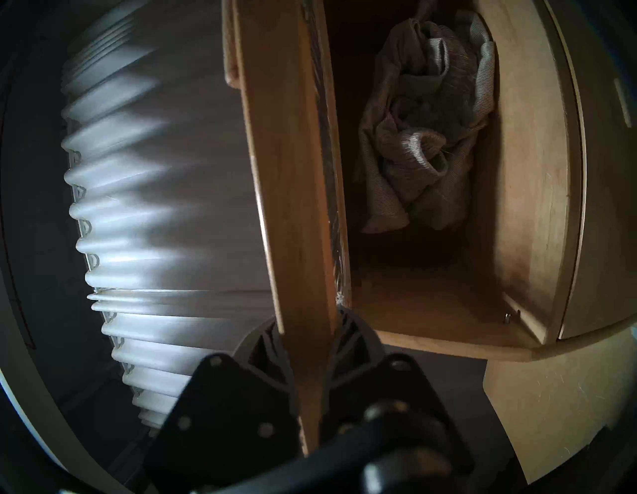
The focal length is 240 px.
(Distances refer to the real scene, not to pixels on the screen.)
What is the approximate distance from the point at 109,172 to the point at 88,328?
1332mm

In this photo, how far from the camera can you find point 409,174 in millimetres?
245

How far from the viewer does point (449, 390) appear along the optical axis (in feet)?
2.928

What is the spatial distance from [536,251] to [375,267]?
8.23 inches

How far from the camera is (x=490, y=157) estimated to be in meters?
0.224

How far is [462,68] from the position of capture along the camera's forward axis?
19.1 centimetres

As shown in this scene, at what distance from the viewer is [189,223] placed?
1.207 meters

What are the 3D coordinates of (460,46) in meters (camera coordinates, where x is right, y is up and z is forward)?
(0.135, 0.184, 0.183)

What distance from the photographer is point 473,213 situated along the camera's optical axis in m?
0.278

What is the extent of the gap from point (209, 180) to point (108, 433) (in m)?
2.516

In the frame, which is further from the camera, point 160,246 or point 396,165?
point 160,246

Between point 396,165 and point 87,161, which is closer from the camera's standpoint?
point 396,165

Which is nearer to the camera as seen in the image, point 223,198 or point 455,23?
point 455,23

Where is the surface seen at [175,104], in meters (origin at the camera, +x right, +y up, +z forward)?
(-0.682, 0.689, 1.061)

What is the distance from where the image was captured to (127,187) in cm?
123.3

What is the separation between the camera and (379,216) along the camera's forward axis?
276mm

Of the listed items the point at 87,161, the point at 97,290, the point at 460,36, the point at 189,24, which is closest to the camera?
the point at 460,36

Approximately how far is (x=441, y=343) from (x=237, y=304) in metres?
1.178

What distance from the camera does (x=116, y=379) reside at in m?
1.722

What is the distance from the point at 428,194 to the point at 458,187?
0.107 feet

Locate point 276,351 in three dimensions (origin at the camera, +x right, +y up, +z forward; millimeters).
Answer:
(-15, -41, 91)

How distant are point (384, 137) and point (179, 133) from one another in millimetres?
1213

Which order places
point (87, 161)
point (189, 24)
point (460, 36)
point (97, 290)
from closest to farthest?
point (460, 36) → point (189, 24) → point (87, 161) → point (97, 290)
